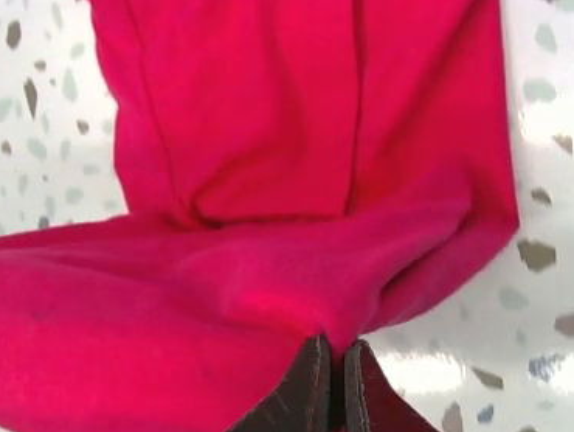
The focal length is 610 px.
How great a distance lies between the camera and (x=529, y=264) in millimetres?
292

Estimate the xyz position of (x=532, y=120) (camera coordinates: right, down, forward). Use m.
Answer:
(0.118, -0.046, 0.290)

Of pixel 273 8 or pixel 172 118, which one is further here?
pixel 172 118

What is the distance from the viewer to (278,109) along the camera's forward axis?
13.84 inches

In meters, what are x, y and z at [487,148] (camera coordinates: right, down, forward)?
(0.097, -0.032, 0.291)

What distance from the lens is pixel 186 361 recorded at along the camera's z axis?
0.564ft

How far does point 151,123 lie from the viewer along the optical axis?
1.314ft

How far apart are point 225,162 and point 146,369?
0.624 feet

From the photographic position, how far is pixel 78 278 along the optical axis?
7.51 inches

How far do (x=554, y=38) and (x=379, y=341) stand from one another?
0.177 meters

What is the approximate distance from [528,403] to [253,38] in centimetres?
24.9

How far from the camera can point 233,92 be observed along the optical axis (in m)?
0.369

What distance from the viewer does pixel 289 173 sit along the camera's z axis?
1.117ft

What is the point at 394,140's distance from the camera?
316 mm

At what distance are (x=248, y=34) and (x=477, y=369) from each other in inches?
8.83

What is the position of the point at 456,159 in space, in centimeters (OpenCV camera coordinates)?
(8.3, -2.8, 29.8)

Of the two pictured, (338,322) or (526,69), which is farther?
(526,69)

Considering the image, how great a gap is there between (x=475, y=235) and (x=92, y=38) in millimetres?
288

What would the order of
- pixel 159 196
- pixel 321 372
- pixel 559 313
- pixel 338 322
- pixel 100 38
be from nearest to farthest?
pixel 321 372 < pixel 338 322 < pixel 559 313 < pixel 159 196 < pixel 100 38

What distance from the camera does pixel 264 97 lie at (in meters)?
0.358

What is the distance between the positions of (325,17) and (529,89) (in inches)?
4.55

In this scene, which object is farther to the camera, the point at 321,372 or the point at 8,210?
the point at 8,210

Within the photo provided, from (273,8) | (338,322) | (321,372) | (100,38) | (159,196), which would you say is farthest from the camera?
(100,38)
